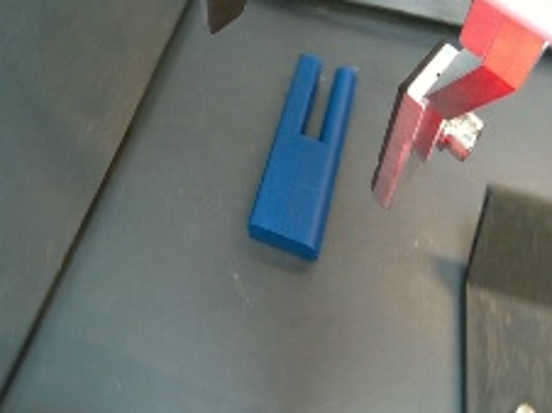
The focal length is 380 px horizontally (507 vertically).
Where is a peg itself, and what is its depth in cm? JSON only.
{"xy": [299, 155], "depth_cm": 22.0}
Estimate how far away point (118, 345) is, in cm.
18.9
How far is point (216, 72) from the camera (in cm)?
26.8
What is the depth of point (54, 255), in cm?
19.7
